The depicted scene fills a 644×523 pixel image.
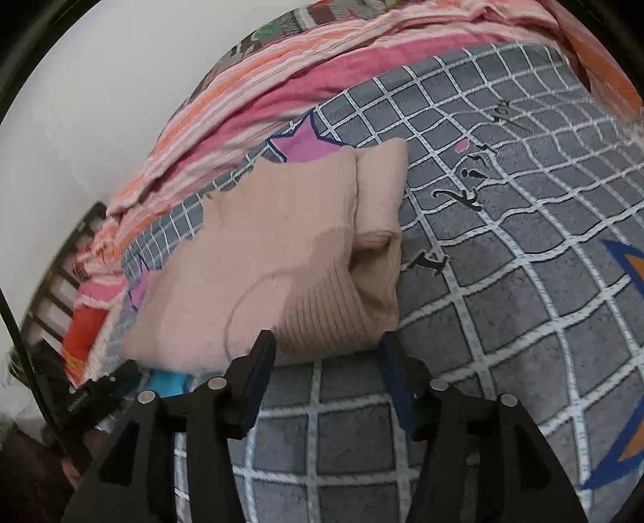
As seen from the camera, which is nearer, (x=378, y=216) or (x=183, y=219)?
(x=378, y=216)

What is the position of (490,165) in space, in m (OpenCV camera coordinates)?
(0.130, -0.087, 0.151)

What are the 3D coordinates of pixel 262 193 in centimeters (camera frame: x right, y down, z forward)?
(-7.8, -9.8, 28.2)

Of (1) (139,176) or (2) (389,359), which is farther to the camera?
(1) (139,176)

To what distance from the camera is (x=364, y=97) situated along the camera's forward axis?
0.796 feet

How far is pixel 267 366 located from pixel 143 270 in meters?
0.568

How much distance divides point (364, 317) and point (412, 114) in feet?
0.844

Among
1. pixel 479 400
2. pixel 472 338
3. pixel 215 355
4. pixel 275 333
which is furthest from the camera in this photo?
pixel 215 355

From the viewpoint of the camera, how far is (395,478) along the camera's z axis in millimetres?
74

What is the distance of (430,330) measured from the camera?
108 millimetres

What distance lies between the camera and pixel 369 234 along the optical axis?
15.3 cm

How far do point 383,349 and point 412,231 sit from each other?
3.49 inches

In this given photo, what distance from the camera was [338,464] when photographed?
8.8 cm

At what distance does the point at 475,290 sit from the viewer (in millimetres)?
106

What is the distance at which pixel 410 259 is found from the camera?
145mm

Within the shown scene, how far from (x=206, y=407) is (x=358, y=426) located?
2.68 inches

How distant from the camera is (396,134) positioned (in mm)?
239
